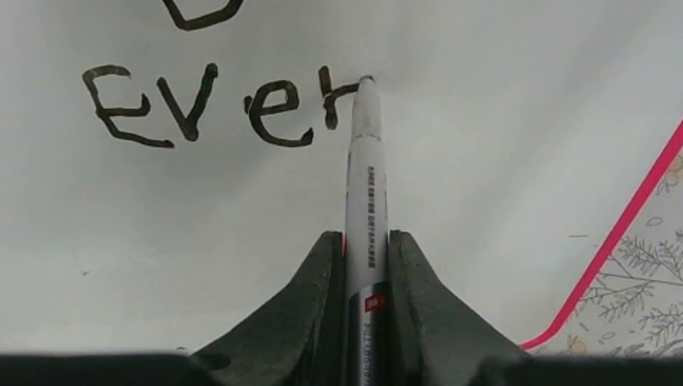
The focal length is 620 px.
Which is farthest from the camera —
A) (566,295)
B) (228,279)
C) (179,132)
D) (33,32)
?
(566,295)

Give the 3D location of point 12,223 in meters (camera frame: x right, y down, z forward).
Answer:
(-0.111, 0.010, 0.214)

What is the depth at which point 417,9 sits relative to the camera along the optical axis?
168 millimetres

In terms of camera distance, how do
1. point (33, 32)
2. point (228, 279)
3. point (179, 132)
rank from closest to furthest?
point (33, 32) < point (179, 132) < point (228, 279)

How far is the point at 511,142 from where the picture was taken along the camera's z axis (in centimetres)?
21.1

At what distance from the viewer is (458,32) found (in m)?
0.17

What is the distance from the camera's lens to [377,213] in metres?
0.14

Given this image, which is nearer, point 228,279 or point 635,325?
point 228,279

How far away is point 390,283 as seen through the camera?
0.12 meters

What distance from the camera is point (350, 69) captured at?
18.0 cm

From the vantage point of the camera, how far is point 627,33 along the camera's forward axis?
0.18m

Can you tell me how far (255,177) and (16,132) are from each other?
0.07m

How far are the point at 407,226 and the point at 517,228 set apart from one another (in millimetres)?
47

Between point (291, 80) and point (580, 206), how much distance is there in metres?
0.13

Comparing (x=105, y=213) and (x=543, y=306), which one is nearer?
(x=105, y=213)

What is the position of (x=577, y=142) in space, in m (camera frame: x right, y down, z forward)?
(0.084, -0.018, 0.215)

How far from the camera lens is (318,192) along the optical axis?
219mm

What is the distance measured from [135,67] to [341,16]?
2.31 inches

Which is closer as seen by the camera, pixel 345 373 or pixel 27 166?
pixel 345 373

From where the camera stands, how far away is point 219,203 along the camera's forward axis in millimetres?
218

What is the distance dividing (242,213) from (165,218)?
27 millimetres

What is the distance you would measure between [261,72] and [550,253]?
0.512 feet

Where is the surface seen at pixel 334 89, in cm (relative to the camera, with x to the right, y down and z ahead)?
(-0.2, -3.1, 18.5)
